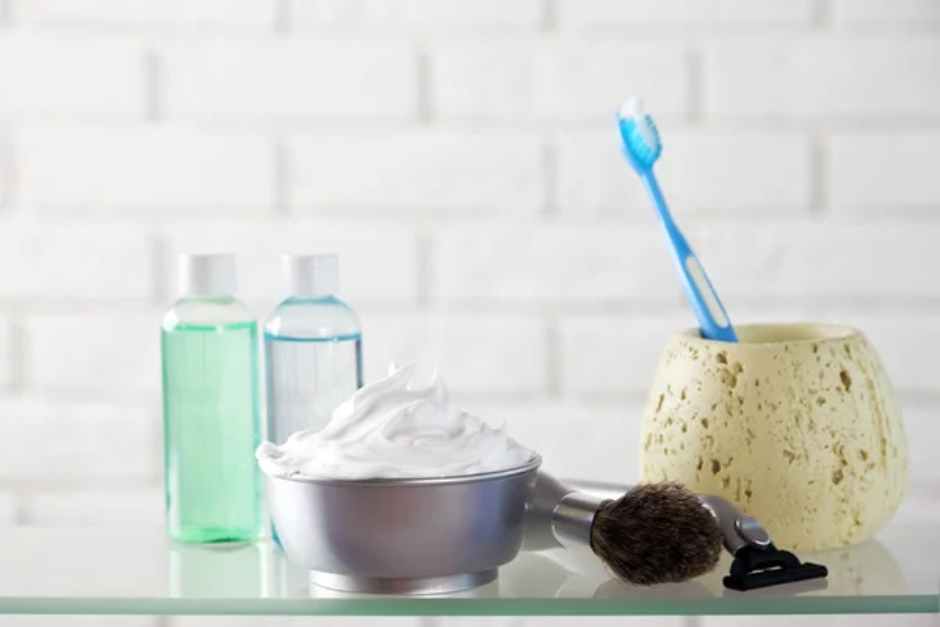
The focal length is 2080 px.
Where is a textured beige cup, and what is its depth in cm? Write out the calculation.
Position in the image: (780, 428)
Endpoints: (655, 381), (906, 478)
Size in pixels = sqrt((906 - 655)^2 + (478 - 381)^2) = 269 px
Real size: about 11.2 cm
Depth = focal length * real size / size in pixels = 2080 * 11.2 / 269 = 86.6 cm
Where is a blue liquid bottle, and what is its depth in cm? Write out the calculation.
Position in the image: (310, 348)
Endpoints: (301, 430), (320, 256)
Size in pixels = sqrt((320 - 301)^2 + (430 - 256)^2) = 175 px
Real size: about 7.8 cm
Depth = focal length * real size / size in pixels = 2080 * 7.8 / 175 = 92.7 cm
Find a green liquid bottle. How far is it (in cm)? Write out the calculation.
Position in the image: (212, 409)
Endpoints: (206, 256), (215, 541)
Size in pixels = sqrt((215 - 206)^2 + (541 - 256)^2) = 285 px
Real size: about 12.7 cm
Depth = focal length * real size / size in pixels = 2080 * 12.7 / 285 = 92.7 cm
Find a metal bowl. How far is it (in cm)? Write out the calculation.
Position in the image: (404, 530)
Endpoints: (279, 533), (524, 524)
Size in pixels = sqrt((524 - 279)^2 + (533 - 524)^2) = 245 px
Real size: about 9.6 cm
Depth = focal length * real size / size in pixels = 2080 * 9.6 / 245 = 81.5 cm
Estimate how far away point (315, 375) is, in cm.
92.2
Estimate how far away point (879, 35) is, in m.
1.22
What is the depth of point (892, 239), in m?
1.22
